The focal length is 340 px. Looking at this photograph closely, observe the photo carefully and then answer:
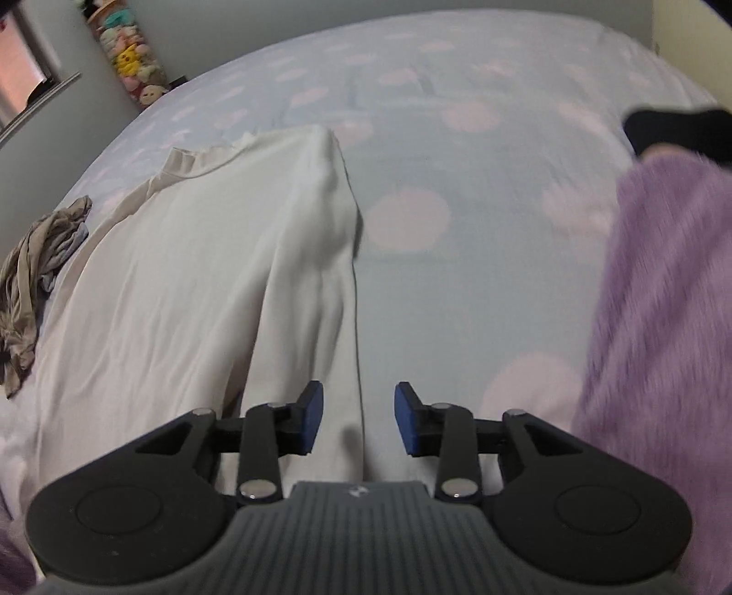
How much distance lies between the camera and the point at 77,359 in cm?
28.5

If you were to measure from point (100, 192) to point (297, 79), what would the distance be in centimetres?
48.7

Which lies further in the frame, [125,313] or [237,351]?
[125,313]

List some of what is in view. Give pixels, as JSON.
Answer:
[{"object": "purple fuzzy fabric", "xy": [663, 320]}]

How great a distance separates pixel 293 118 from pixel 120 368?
0.40 m

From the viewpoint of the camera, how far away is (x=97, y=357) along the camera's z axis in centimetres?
27.7

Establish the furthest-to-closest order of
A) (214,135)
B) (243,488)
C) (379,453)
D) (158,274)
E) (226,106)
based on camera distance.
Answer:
(226,106)
(214,135)
(158,274)
(379,453)
(243,488)

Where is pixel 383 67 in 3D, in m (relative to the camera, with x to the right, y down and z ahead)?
(0.044, -0.424, 0.493)

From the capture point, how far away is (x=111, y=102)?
4.707 ft

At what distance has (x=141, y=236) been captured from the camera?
0.37 m

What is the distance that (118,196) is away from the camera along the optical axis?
498 millimetres

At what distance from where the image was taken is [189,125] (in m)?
0.59

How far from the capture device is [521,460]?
6.5 centimetres

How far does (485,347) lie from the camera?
0.20 metres

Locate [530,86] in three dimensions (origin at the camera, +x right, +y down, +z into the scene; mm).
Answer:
(240, -310, 360)

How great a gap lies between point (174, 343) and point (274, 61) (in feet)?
2.78

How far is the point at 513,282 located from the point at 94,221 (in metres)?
0.67

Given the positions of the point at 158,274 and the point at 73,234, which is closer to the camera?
the point at 158,274
